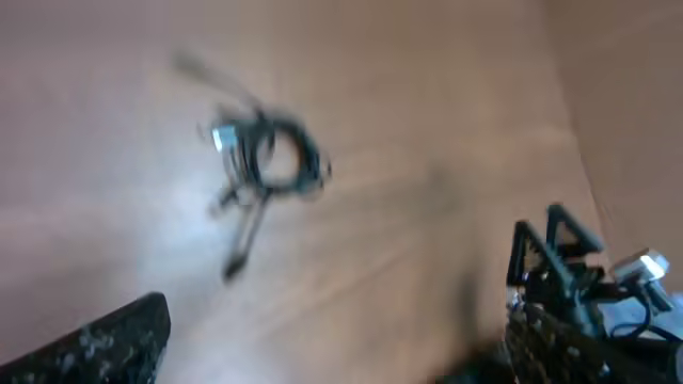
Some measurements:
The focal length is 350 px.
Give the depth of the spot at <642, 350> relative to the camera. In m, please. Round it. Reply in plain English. The spot at <642, 350> is at a depth of 0.36 m.
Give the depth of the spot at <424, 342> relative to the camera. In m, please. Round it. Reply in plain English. The spot at <424, 342> is at a depth of 0.54 m.
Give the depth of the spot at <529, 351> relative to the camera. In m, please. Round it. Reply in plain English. The spot at <529, 351> is at a depth of 0.08 m.
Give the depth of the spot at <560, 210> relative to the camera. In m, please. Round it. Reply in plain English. The spot at <560, 210> is at a depth of 0.46 m.
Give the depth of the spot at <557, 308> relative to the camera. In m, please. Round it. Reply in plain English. The spot at <557, 308> is at a depth of 0.37 m.
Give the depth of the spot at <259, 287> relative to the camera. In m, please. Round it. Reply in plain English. The spot at <259, 287> is at a depth of 0.44 m.
